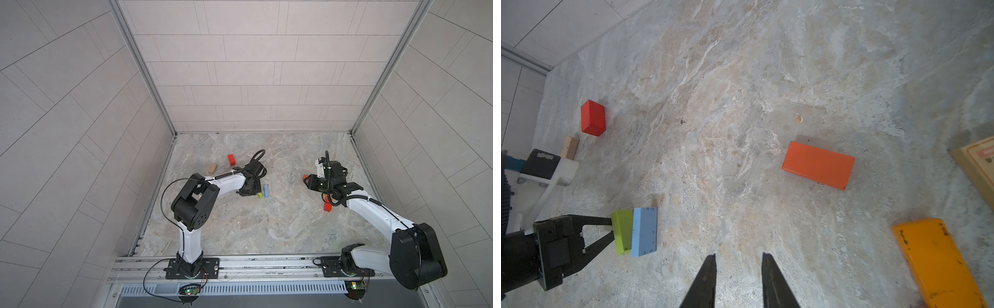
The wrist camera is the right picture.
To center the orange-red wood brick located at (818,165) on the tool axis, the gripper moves 3 inches to the right and 0 inches up.
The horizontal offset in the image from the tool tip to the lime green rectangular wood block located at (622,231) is 6 inches to the left.
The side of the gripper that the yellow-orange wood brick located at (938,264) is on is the right.
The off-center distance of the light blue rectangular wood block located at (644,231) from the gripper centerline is 5 inches to the left.
